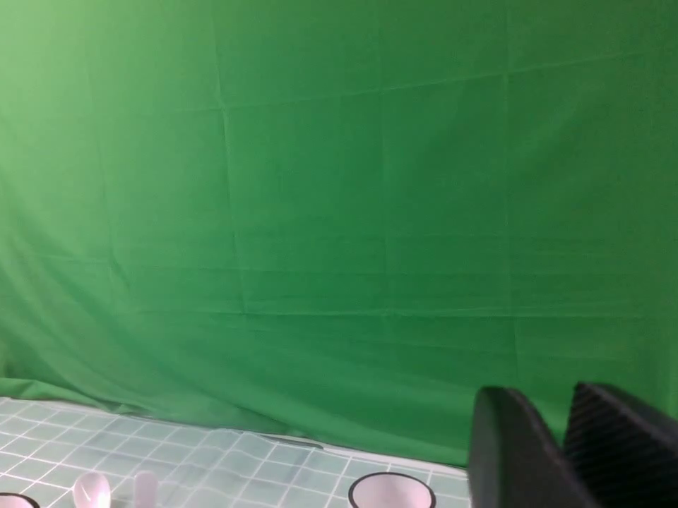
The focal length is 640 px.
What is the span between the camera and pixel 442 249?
69.8 cm

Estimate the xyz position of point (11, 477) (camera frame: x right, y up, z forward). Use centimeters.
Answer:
(-38.2, -26.1, 73.1)

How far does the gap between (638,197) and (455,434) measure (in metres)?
0.323

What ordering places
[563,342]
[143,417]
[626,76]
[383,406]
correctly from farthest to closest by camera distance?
[143,417], [383,406], [563,342], [626,76]

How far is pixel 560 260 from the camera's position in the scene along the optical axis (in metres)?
0.663

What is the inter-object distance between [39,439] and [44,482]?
4.35 inches

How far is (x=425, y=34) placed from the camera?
64.9cm

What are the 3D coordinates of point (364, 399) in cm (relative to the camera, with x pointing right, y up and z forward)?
(3.1, -17.6, 77.2)

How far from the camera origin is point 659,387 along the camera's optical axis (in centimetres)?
66.0

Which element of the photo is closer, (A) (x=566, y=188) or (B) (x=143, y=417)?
(A) (x=566, y=188)

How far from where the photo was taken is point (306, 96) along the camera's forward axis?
27.57 inches

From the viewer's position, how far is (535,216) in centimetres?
66.0

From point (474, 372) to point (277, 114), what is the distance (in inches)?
14.30

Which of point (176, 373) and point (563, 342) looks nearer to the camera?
point (563, 342)

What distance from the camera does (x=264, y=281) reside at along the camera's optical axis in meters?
0.774

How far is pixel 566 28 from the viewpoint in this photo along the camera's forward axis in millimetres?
610

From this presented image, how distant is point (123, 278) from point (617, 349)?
59.9 centimetres

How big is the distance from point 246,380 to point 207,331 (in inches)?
3.20

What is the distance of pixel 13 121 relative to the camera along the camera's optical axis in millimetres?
838

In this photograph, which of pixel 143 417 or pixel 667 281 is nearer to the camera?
pixel 667 281

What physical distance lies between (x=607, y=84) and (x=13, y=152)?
2.379ft

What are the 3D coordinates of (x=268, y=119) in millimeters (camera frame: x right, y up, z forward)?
(-80, 151, 720)

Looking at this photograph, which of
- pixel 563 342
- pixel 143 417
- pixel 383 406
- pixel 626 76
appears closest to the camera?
pixel 626 76
